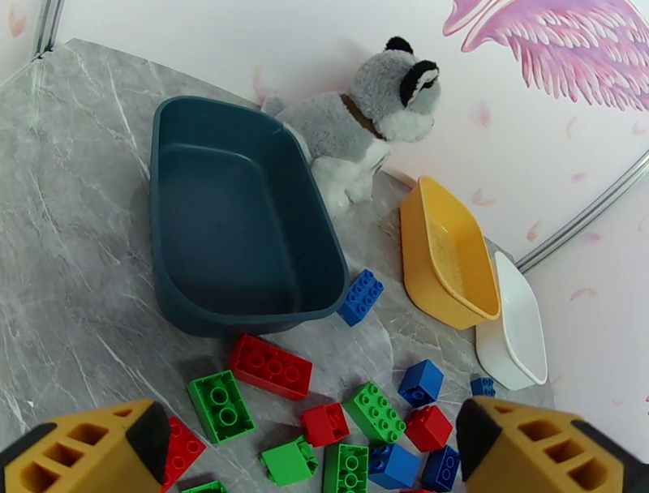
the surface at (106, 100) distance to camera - 0.33 m.
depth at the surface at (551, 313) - 0.70 m.
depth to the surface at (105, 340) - 0.21 m.
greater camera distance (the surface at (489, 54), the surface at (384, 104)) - The surface at (489, 54).
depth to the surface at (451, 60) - 0.43 m.
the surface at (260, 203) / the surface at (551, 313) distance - 0.77 m.
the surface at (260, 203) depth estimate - 0.37 m.
